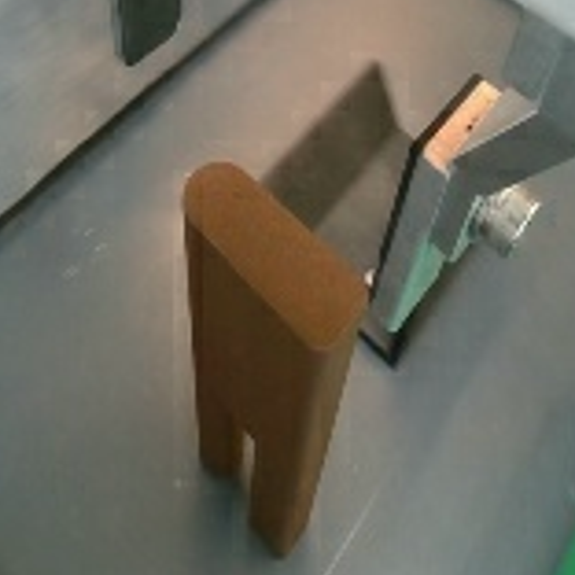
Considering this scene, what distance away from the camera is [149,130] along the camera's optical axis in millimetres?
399

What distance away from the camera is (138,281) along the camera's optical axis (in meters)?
0.344

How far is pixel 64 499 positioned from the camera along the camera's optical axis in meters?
0.283

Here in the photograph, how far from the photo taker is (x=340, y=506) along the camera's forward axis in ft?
0.977

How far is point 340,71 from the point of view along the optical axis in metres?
0.443

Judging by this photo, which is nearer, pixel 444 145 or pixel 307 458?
pixel 444 145

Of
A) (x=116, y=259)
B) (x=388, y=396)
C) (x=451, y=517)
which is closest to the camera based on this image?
(x=451, y=517)

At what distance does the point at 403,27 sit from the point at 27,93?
293 millimetres

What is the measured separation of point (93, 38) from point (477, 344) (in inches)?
11.30

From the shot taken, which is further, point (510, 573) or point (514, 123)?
point (510, 573)

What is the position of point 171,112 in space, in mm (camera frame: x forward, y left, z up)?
(409, 84, 95)

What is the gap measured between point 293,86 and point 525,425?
23.3 cm

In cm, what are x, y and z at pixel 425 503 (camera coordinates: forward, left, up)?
(30.4, -6.9, -8.2)

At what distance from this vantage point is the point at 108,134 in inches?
15.56

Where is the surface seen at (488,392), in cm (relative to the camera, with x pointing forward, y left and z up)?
(33.5, -11.0, -4.3)

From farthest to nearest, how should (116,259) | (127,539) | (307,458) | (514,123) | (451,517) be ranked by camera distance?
(116,259), (451,517), (127,539), (307,458), (514,123)

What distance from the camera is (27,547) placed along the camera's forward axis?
272mm

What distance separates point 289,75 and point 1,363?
0.255m

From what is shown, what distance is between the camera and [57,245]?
35.0 centimetres

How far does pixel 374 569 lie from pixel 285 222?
164 mm

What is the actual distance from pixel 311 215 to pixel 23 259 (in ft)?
0.591

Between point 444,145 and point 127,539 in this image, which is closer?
point 444,145

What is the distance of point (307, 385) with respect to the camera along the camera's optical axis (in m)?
0.175
